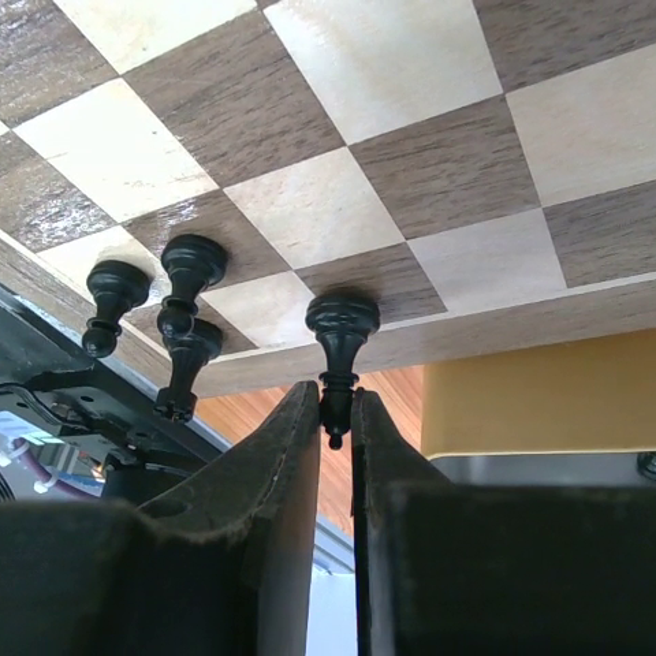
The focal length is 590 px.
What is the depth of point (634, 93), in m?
0.099
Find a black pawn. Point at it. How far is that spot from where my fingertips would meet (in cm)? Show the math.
Where the fingertips would meet: pixel (335, 395), depth: about 14.9 cm
Black pawn: pixel (116, 280), depth: about 14.9 cm
Ahead = object depth - fingertip depth = 14.9 - 14.9 = 0.0 cm
Right of the fingertips: about -5.6 cm
Down from the fingertips: about -2.9 cm
Straight-line distance = sqrt(ahead^2 + right^2 + down^2) = sqrt(0.0^2 + (-5.6)^2 + (-2.9)^2) = 6.3 cm
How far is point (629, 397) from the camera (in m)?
0.164
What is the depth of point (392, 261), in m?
0.142
